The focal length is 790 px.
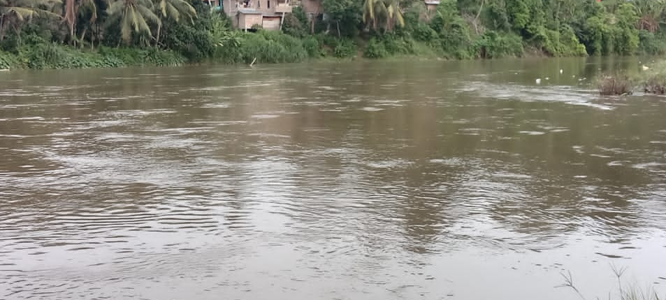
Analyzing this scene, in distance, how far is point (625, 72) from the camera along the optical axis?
31421mm

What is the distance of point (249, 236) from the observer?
7.13 meters

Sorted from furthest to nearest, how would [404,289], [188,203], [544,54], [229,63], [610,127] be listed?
[544,54] > [229,63] > [610,127] > [188,203] > [404,289]

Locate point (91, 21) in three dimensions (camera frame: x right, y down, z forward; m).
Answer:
(-14.19, -7.59, 46.93)

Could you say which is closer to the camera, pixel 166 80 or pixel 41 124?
pixel 41 124

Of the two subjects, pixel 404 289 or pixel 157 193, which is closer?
pixel 404 289

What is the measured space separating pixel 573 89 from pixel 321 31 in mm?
37685

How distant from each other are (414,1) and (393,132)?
164ft

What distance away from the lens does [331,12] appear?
58.3 m

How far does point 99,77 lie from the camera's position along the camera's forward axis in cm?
3447

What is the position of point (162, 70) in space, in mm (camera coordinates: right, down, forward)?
(-8984, -4210, 41953)

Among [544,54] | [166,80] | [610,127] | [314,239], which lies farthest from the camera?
[544,54]

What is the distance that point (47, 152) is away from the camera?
39.9ft

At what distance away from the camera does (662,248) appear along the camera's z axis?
6565mm

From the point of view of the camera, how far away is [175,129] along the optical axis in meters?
15.3

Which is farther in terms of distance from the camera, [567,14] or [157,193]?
[567,14]

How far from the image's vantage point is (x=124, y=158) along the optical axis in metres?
11.6

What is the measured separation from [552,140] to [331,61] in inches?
1693

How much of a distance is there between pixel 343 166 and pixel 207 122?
6.38m

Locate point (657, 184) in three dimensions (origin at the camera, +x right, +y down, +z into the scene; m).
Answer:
(3.84, 0.40, 9.23)

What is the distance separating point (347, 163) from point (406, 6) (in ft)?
173

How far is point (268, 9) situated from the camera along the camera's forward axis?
195 feet

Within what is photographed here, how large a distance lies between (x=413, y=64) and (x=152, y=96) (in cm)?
3006
